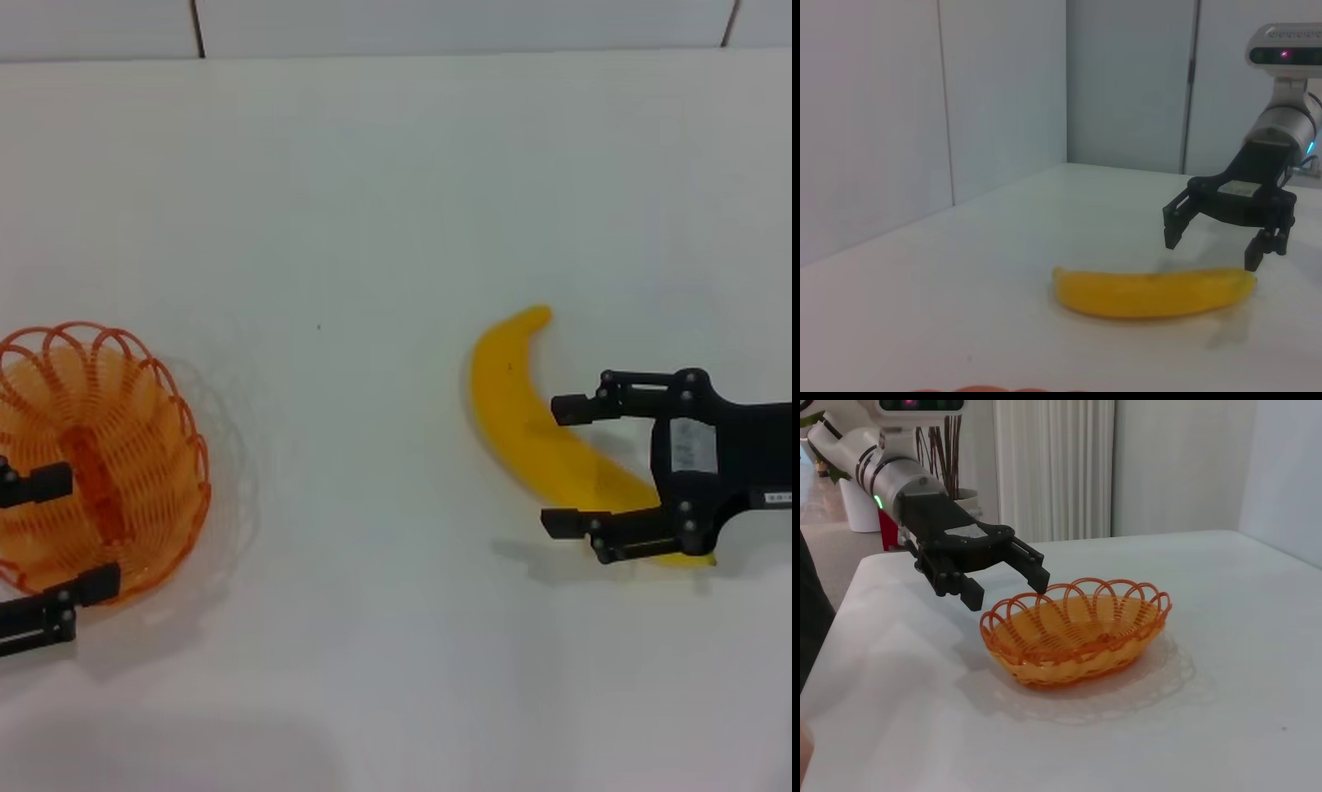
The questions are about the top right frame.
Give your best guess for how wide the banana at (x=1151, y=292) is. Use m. ~0.041 meters.
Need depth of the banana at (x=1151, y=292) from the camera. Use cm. ~43.6 centimeters.
